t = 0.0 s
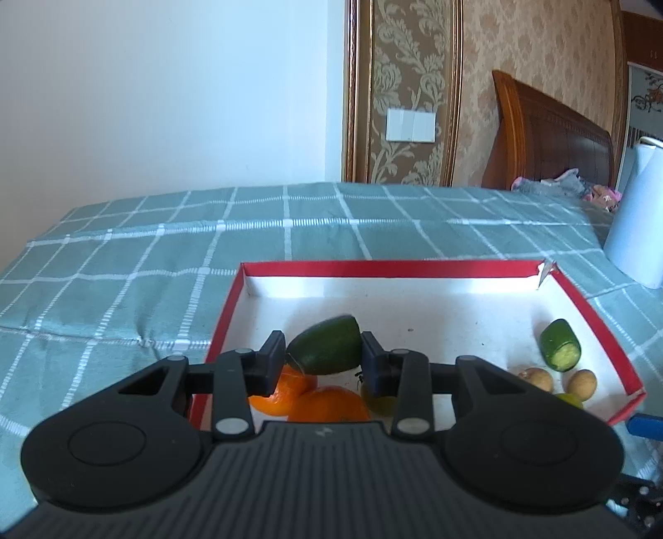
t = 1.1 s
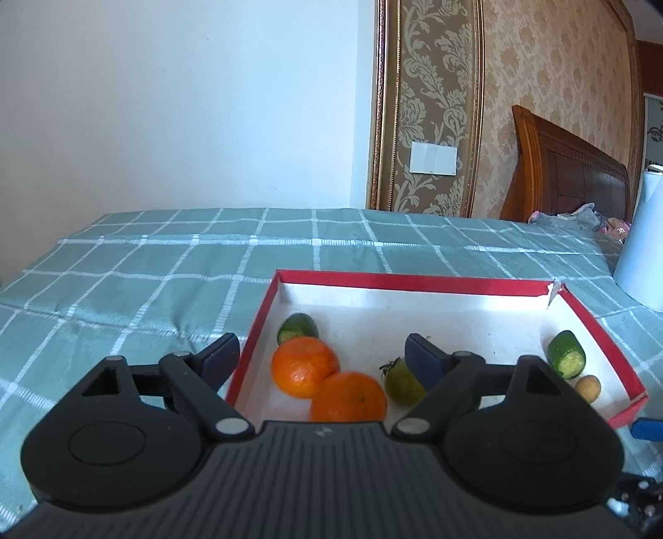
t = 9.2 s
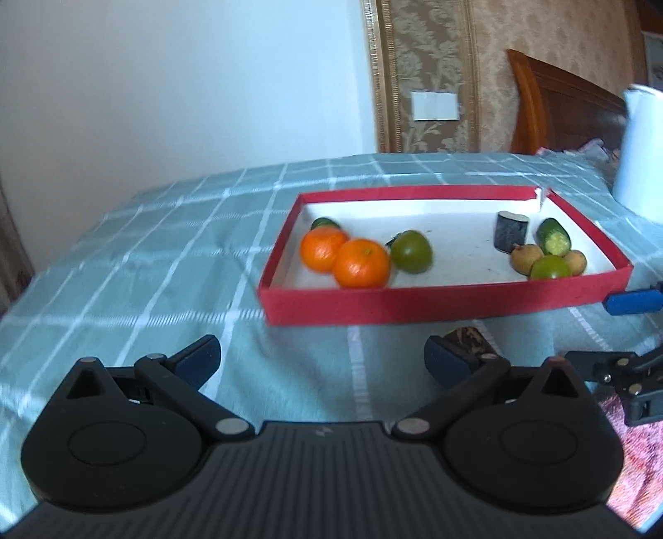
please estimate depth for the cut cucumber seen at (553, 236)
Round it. 23 cm
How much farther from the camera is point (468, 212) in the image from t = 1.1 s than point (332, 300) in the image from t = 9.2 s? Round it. 75 cm
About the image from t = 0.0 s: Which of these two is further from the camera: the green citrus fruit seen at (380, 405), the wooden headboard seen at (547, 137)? the wooden headboard
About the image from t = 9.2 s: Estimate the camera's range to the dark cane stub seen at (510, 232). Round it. 25 cm
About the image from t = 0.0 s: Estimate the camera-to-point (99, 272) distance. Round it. 29 cm
